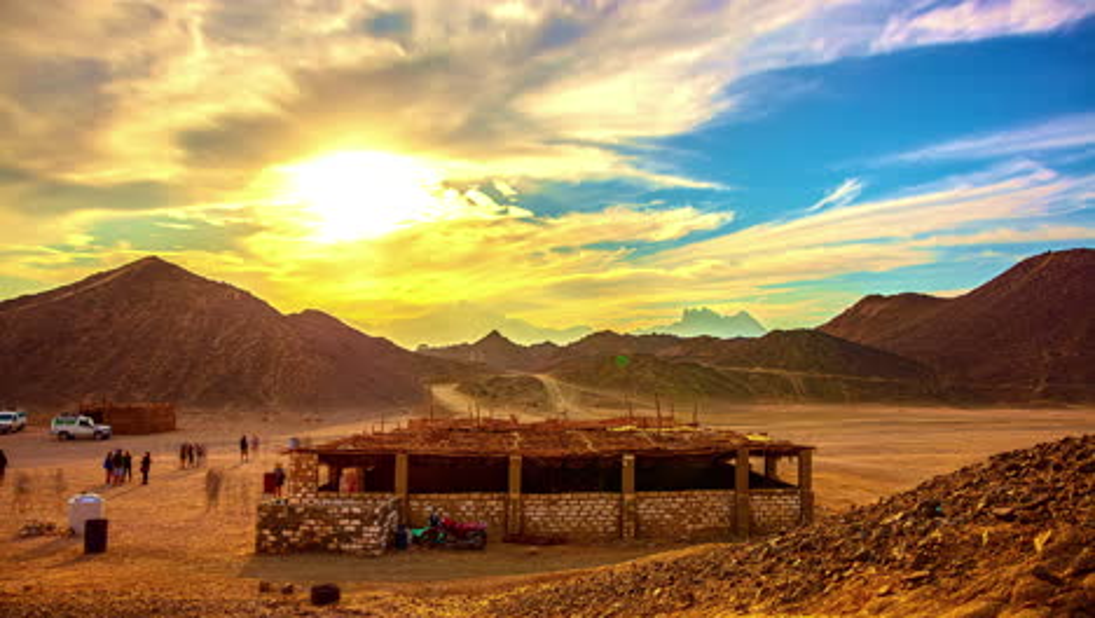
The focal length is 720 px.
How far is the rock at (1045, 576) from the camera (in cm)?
724.6
